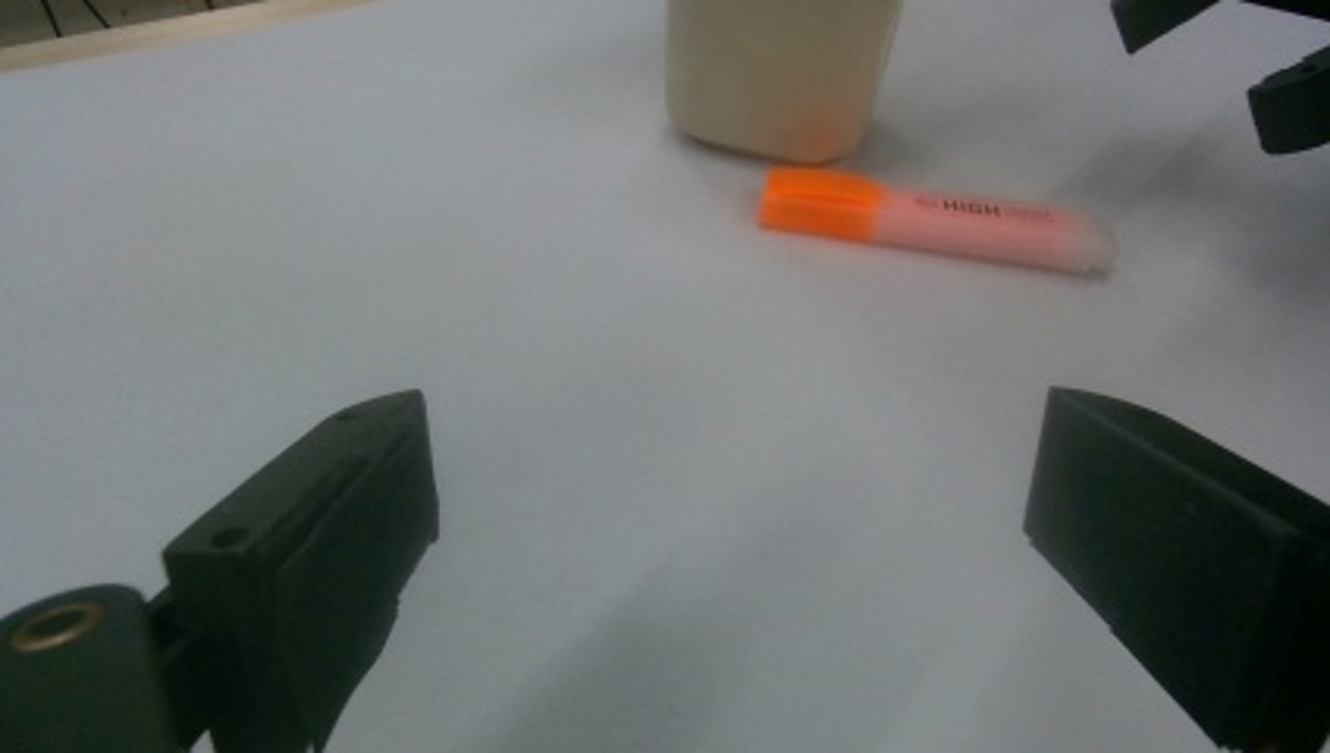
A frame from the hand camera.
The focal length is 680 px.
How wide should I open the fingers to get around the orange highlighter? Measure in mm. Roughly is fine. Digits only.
20

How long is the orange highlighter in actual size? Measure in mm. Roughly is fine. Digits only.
120

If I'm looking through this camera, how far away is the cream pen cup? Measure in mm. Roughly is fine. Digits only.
242

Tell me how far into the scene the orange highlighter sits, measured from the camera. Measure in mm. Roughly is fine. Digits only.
231

